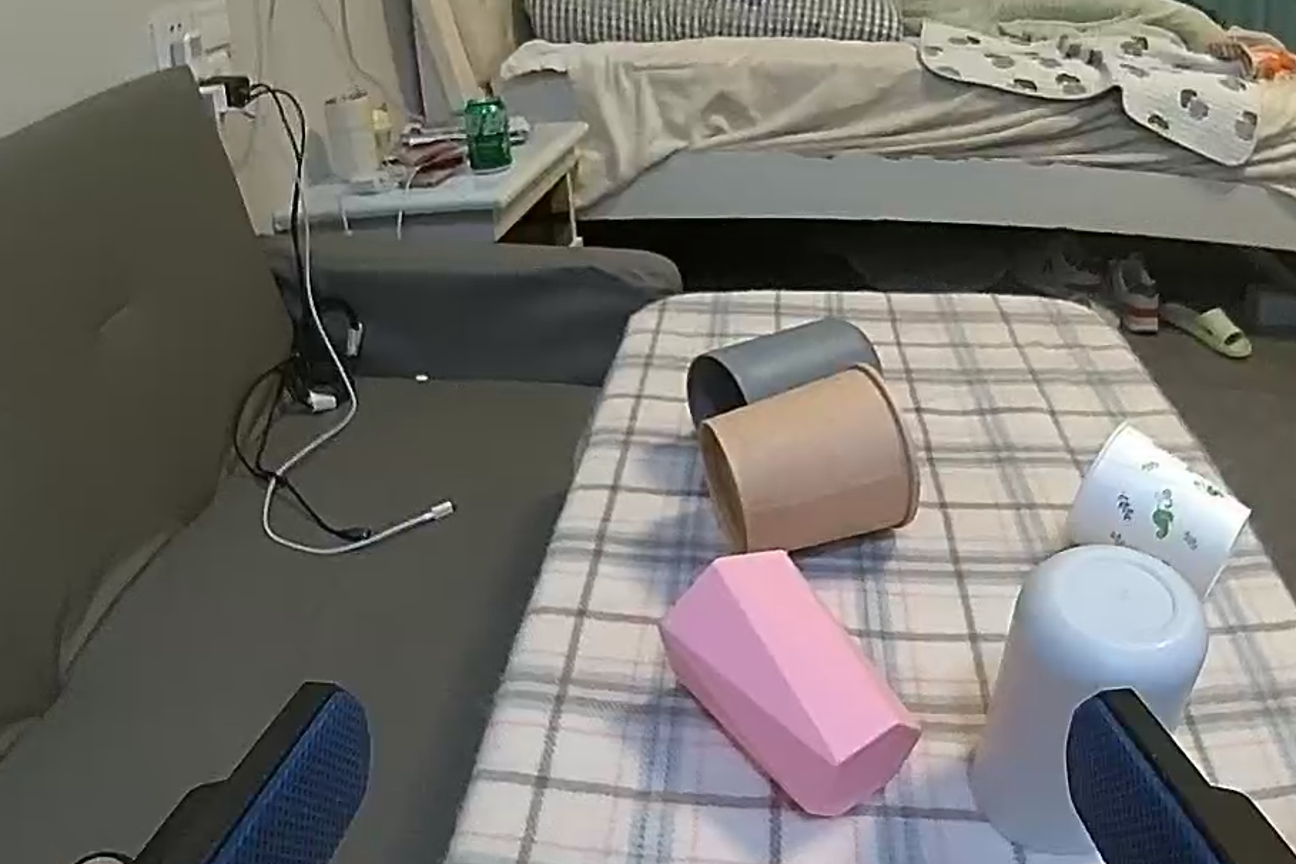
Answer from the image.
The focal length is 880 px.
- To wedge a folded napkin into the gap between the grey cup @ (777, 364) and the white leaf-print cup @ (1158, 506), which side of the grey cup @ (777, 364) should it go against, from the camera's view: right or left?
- Right.
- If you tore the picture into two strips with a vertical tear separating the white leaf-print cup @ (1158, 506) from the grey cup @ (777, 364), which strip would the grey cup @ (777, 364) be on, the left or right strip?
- Left.
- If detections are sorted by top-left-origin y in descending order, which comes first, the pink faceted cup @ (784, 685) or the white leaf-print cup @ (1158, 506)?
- The pink faceted cup.
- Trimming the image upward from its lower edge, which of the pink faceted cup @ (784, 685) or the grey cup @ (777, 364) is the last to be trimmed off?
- The grey cup.
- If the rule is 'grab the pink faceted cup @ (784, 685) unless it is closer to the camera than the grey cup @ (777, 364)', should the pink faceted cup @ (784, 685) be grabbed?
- No.
